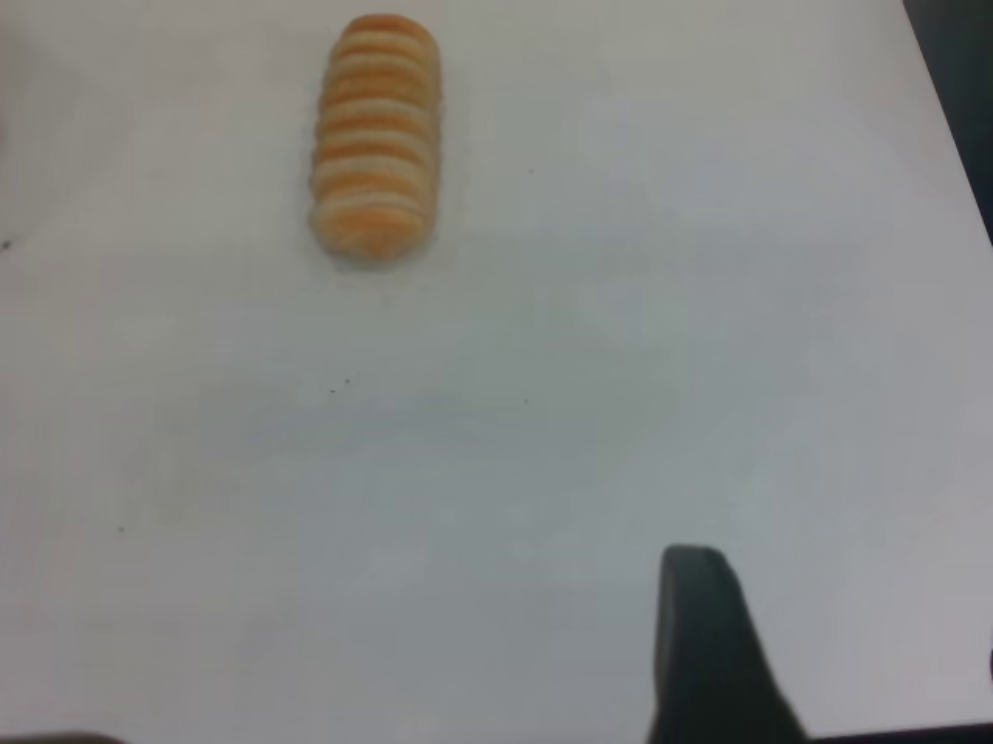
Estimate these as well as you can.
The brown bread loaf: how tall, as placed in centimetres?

It's 5cm tall.

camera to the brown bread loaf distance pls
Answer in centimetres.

Estimated at 47cm.

